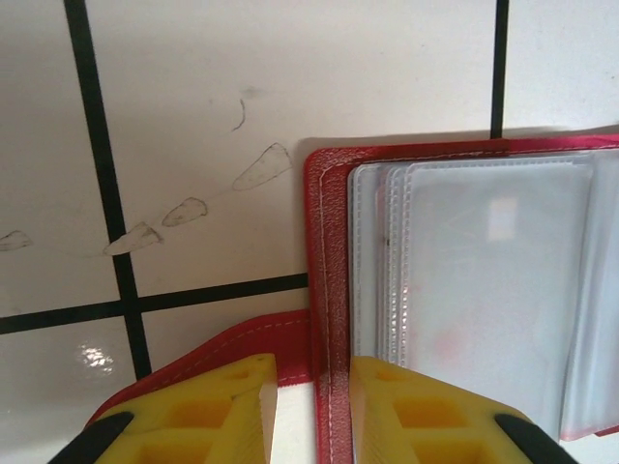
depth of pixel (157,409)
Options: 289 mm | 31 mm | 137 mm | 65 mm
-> 65 mm
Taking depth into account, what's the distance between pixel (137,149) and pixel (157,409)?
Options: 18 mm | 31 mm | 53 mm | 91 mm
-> 53 mm
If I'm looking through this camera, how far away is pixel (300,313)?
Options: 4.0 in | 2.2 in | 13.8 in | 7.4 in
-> 4.0 in
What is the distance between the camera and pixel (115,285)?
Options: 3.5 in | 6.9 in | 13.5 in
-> 3.5 in
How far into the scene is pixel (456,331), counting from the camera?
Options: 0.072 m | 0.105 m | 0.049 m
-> 0.105 m
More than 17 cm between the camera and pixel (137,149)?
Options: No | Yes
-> No
